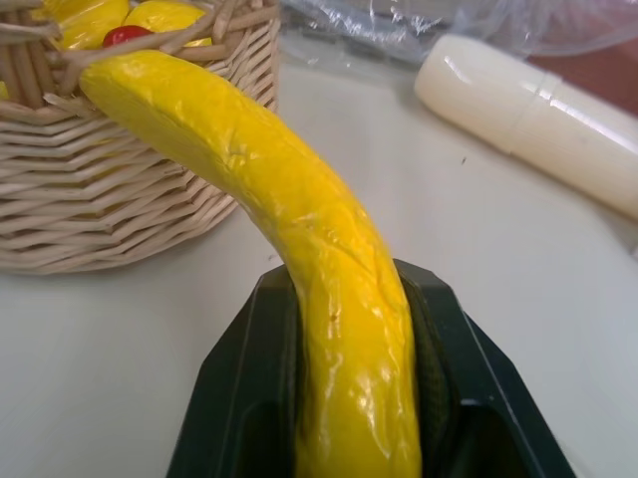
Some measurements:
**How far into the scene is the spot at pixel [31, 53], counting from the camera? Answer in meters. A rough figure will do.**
0.11 m

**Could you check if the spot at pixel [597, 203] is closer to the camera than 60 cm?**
Yes

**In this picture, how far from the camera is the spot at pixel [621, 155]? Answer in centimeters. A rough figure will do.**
29 cm

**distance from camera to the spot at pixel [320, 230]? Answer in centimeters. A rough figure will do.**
7 cm

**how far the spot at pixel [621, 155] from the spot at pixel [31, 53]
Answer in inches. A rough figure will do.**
14 in

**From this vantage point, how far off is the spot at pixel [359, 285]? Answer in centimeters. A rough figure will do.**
6 cm

